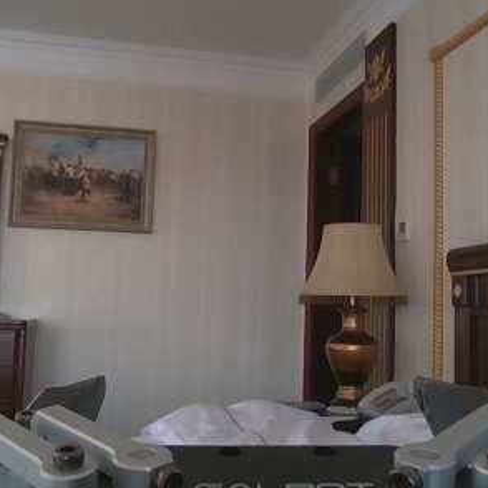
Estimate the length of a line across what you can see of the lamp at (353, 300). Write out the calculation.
True span ≈ 57.8 cm
Opposite edges: (329, 224), (373, 363)
Apparent span = √((373 − 329)² + (363 − 224)²) = 146 px
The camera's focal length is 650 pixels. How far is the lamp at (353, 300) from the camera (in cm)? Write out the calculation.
Depth = focal length × true span ÷ apparent span = 650 × 57.8 ÷ 146 = 257.3 cm
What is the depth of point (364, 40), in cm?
321.7
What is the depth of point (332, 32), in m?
3.547
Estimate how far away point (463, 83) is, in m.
2.315
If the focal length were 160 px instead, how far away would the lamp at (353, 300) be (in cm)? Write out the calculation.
Depth = focal length × true span ÷ apparent span = 160 × 57.8 ÷ 146 = 63.3 cm
